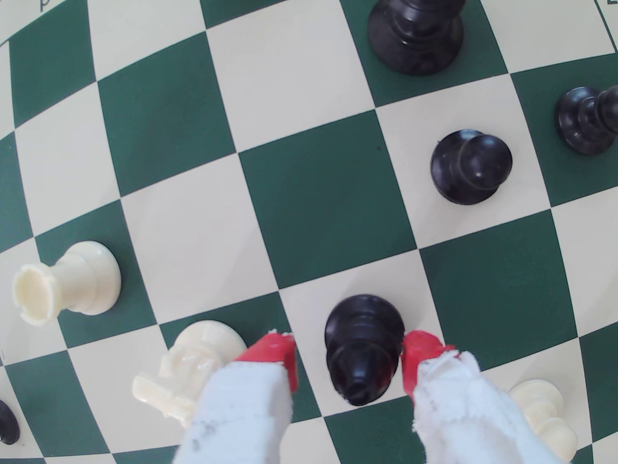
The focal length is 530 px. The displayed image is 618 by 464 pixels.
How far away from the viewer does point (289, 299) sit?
13.5cm

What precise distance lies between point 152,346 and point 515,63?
12.6 cm

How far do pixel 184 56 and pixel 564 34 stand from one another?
0.344ft

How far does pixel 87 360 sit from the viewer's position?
0.476ft

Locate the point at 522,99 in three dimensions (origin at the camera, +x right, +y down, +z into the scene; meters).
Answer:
(0.055, -0.035, 0.124)

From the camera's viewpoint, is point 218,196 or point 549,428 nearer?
point 549,428

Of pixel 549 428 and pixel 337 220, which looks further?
pixel 337 220

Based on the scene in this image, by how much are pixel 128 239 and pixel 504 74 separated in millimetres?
111

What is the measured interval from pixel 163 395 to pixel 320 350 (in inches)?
1.82

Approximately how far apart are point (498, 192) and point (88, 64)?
0.12m

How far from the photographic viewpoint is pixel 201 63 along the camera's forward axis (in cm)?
13.4

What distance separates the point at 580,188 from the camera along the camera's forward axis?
124 mm

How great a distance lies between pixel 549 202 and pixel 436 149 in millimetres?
33

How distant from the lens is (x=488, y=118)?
0.413 ft

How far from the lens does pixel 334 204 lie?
0.13 m

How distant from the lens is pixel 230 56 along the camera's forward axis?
0.13 meters

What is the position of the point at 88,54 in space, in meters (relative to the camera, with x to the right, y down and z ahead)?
(-0.069, -0.054, 0.138)

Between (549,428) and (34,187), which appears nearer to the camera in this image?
(549,428)

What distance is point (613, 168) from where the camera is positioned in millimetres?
122

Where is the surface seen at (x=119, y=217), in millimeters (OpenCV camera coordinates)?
(-54, -4, 140)

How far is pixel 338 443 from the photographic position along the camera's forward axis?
137 millimetres
